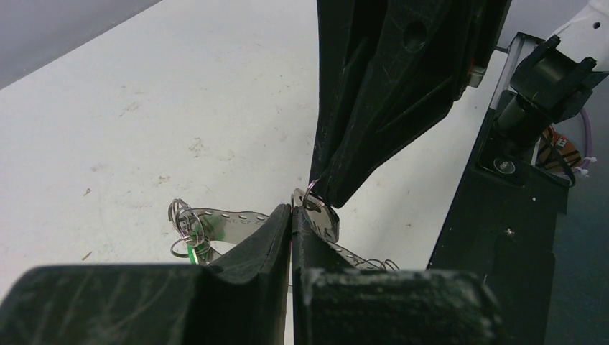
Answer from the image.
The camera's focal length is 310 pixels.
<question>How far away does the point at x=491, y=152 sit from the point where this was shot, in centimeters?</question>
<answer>approx. 46.3cm</answer>
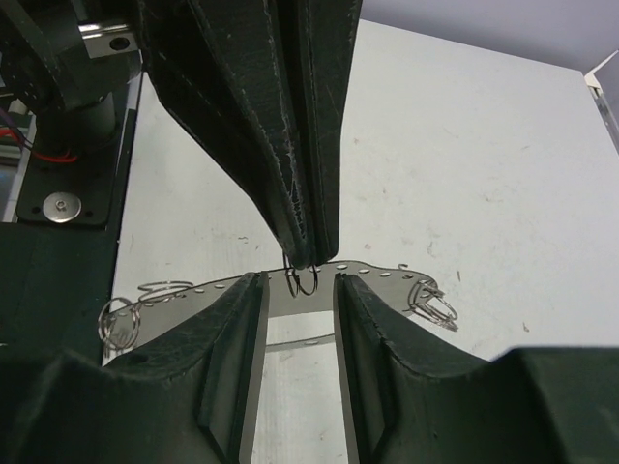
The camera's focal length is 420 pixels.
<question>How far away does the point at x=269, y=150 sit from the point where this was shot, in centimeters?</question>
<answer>approx. 10.6cm</answer>
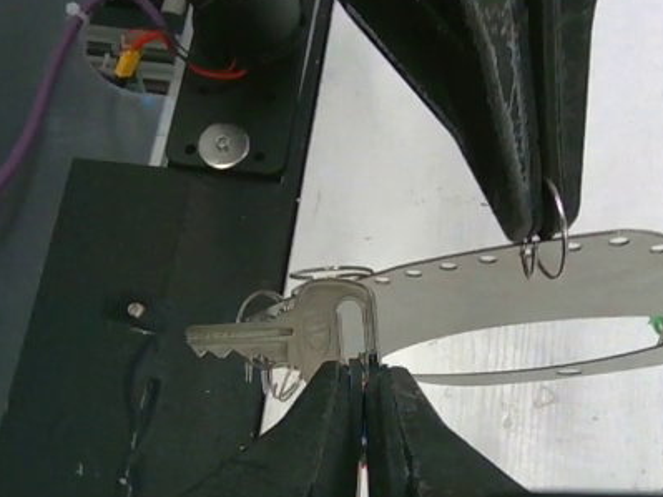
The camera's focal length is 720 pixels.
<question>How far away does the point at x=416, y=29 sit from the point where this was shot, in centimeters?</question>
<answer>approx. 15.5cm</answer>
